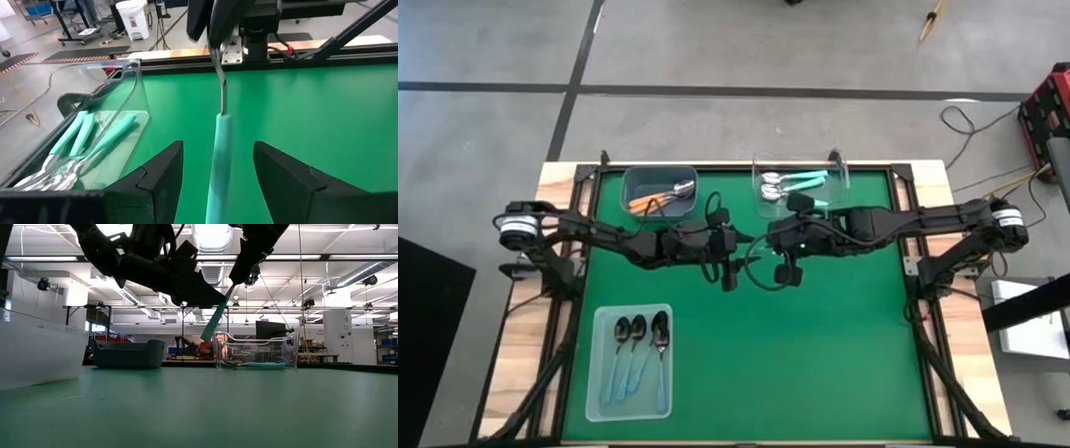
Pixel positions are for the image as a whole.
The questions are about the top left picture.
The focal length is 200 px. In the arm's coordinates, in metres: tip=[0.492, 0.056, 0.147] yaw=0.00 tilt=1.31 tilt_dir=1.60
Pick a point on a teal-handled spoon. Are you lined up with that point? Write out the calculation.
Teal-handled spoon: pixel (219, 155)
Where the gripper would land if lowered straight down: (219, 149)
Error right in the image ≈ -0.001 m
Error up in the image ≈ -0.005 m
Image right, in the arm's axes = (cos(yaw), sin(yaw)) = (cos(0.00), sin(0.00)) = (1.000, 0.000)
Image up, in the arm's axes = (-sin(yaw), cos(yaw)) = (0.000, 1.000)
Move = error right × image right + error up × image up = -0.001 × (1.000, 0.000) + (-0.005) × (0.000, 1.000) = (-0.001, -0.005) m
New position = tip + move = (0.492, 0.056) + (-0.001, -0.005) = (0.491, 0.051) m
Distance to move = √((-0.001)² + (-0.005)²) = 0.005 m
Lined up (within 0.02 m)? 0.005 < 0.02, so yes
